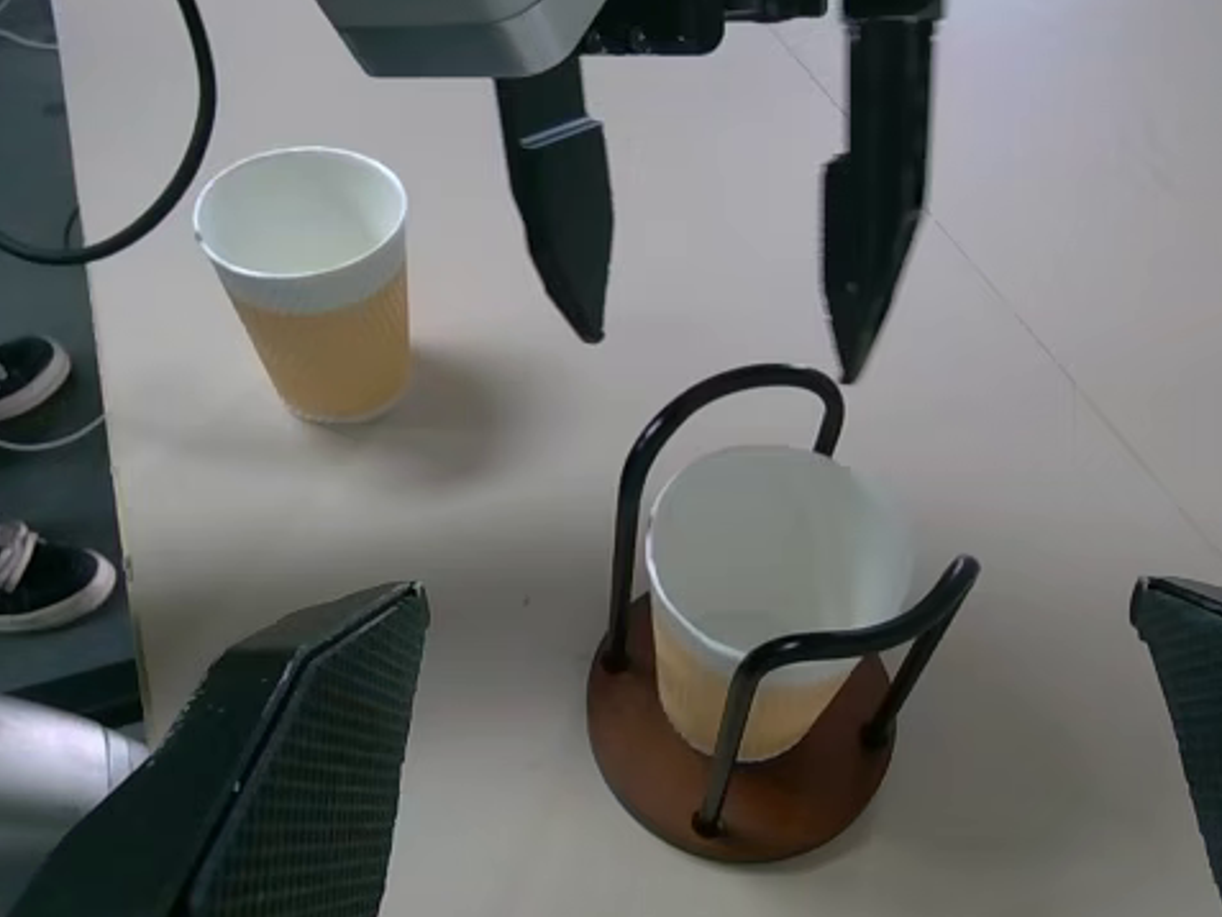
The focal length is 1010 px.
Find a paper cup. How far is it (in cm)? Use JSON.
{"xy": [303, 226], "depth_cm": 37.9}
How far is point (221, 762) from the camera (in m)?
0.067
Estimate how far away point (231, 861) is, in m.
0.061
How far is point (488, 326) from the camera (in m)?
0.436
